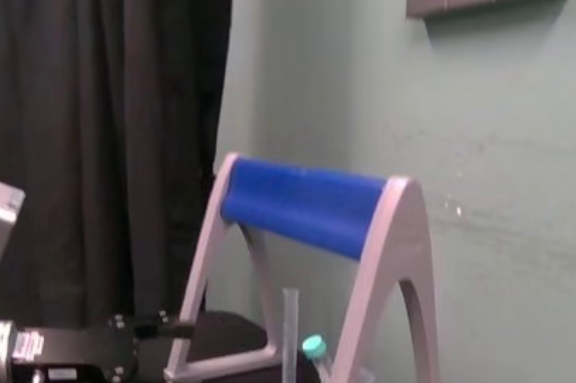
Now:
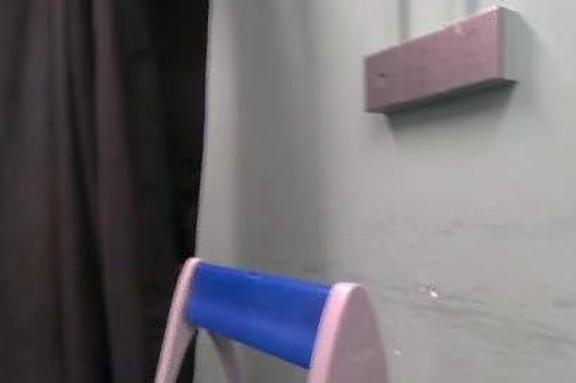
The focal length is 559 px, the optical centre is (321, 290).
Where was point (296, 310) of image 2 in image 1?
[345, 203]
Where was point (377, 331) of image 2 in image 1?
[426, 227]
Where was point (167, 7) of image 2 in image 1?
out of view
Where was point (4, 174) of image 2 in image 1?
[23, 63]
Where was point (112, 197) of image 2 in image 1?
[138, 92]
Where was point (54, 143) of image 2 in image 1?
[76, 32]
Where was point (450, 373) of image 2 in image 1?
[469, 289]
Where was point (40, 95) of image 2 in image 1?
out of view
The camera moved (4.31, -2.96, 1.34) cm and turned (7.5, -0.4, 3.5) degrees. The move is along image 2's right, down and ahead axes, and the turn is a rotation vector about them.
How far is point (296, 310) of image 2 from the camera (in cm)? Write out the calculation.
In image 1: (345, 203)
Lens distortion: small
Corrected for the turn = (345, 203) rotated by (-7.5, 0.4, -3.5) degrees = (346, 275)
Shift in x = 346 - 296 = 50 px
Pixels from centre = 346 - 321 = 25 px
Depth = (focal length * move right - pixels from centre * move ahead) / shift = (559 * 4.31 - 25 * 1.34) / 50 = (2409.29 - 33.5) / 50 = 2375.79 / 50 = 47.5 cm
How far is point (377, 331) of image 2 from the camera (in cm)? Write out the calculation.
In image 1: (426, 227)
Lens distortion: small
Corrected for the turn = (426, 227) rotated by (-7.5, 0.4, -3.5) degrees = (428, 294)
Shift in x = 428 - 377 = 51 px
Pixels from centre = 428 - 321 = 107 px
Depth = (focal length * move right - pixels from centre * move ahead) / shift = (559 * 4.31 - 107 * 1.34) / 51 = (2409.29 - 143.38) / 51 = 2265.91 / 51 = 44.4 cm
